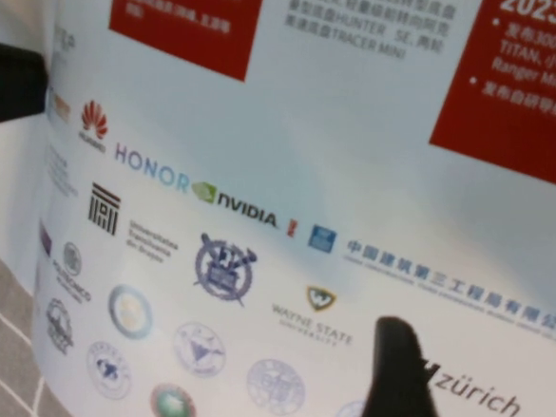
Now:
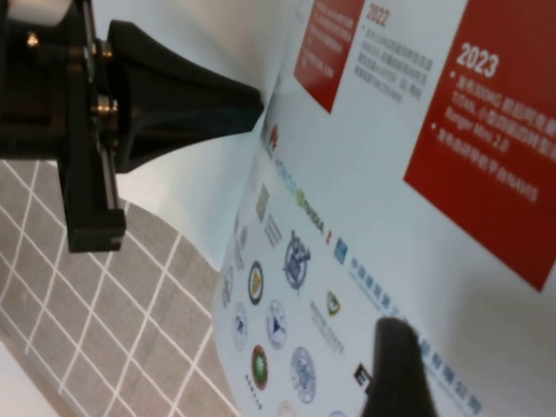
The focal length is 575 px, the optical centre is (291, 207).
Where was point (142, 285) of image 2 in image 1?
out of view
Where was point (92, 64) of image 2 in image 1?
out of view
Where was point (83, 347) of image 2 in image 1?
out of view
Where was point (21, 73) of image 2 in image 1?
out of view
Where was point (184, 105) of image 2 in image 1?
out of view
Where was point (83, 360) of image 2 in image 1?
out of view
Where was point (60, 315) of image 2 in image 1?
out of view
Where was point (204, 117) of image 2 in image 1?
out of view
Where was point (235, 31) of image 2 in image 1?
out of view
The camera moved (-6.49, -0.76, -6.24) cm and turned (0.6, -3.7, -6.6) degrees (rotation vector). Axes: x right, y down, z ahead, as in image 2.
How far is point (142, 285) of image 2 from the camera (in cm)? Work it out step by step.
Match in image 1: out of view, so can't triangulate
Estimated depth ~ 38.5 cm
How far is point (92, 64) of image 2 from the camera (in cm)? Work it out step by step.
Match in image 1: out of view, so can't triangulate
Estimated depth ~ 24.5 cm
